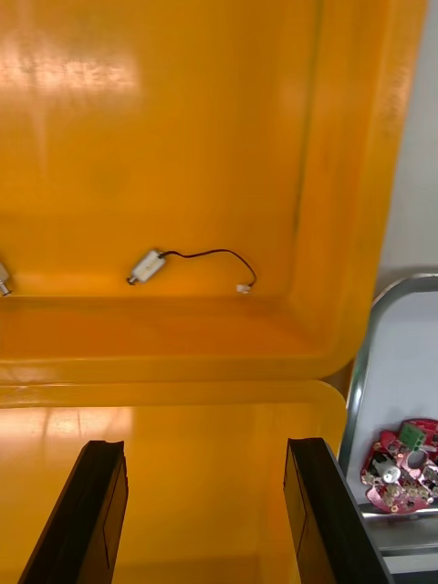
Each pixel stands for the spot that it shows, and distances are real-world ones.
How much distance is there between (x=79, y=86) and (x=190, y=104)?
0.197ft

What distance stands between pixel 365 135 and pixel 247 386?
0.132 meters

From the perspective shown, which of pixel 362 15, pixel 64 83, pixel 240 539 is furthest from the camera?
pixel 240 539

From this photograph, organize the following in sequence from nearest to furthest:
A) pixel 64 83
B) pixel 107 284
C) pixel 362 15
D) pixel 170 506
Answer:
pixel 362 15 → pixel 64 83 → pixel 107 284 → pixel 170 506

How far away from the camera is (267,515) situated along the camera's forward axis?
0.306 metres

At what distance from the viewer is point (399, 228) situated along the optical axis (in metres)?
0.236

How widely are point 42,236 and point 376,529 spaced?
361 mm

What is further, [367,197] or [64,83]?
[64,83]

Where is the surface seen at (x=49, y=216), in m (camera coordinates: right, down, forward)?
(-0.096, -0.040, 0.215)

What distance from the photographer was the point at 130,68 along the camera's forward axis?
0.191m

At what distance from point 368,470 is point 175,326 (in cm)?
21.3

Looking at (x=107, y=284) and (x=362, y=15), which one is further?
(x=107, y=284)

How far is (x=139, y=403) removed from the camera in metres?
0.189

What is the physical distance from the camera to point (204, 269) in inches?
9.19

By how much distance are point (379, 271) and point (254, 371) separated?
0.405ft

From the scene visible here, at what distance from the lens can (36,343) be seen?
0.618 feet

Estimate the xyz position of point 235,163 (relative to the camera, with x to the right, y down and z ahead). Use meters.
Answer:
(0.015, -0.071, 0.212)

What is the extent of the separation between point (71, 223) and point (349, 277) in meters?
0.161

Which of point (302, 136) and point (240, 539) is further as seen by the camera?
point (240, 539)

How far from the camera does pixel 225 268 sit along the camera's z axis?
0.234 metres

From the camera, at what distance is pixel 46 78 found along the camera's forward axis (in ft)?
0.622

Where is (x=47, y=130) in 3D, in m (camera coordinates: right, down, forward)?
(-0.090, -0.085, 0.198)

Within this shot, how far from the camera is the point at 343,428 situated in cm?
20.5
